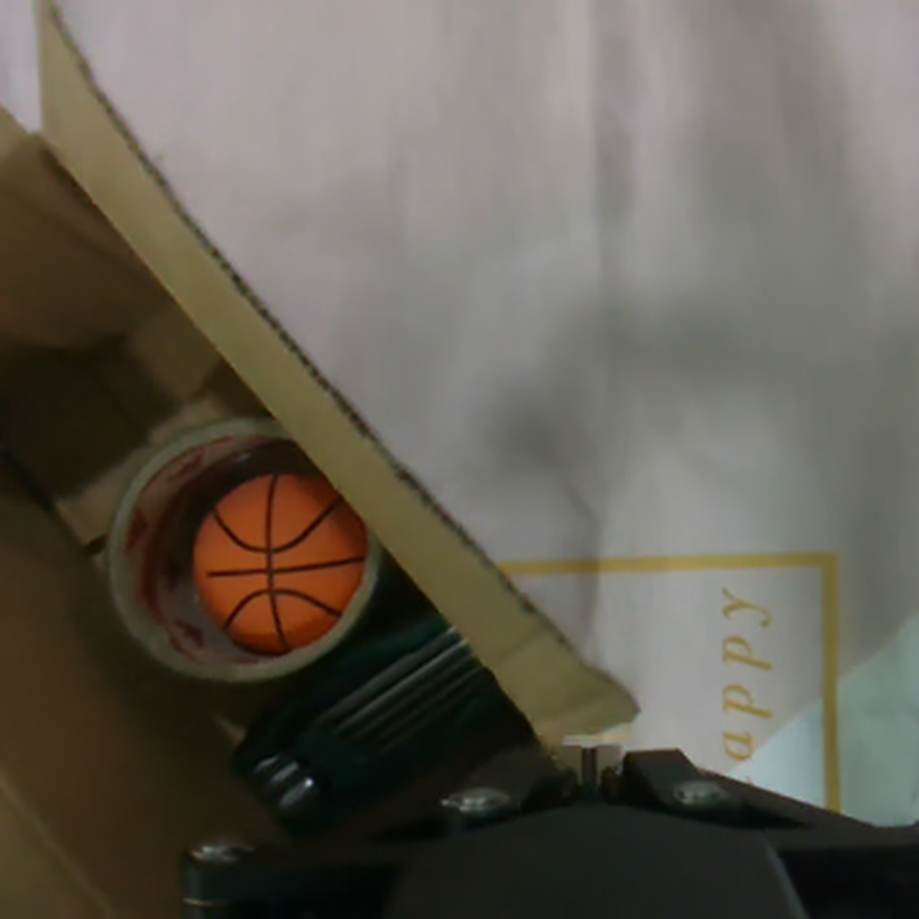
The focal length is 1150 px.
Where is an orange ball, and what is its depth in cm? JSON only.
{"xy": [282, 547], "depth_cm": 36.0}
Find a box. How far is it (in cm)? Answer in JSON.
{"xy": [8, 315], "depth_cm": 34.5}
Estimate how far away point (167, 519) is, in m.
0.374
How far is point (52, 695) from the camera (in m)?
0.322
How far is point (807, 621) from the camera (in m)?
0.419
